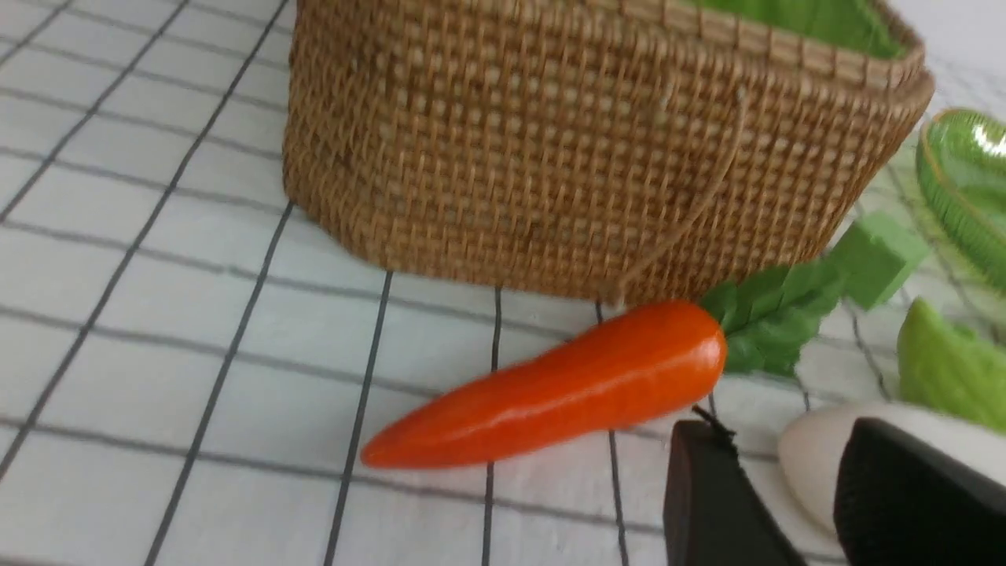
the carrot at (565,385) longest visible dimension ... 13.8 centimeters
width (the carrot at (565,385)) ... 3.2 centimeters
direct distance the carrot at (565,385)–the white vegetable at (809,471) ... 10.1 centimeters
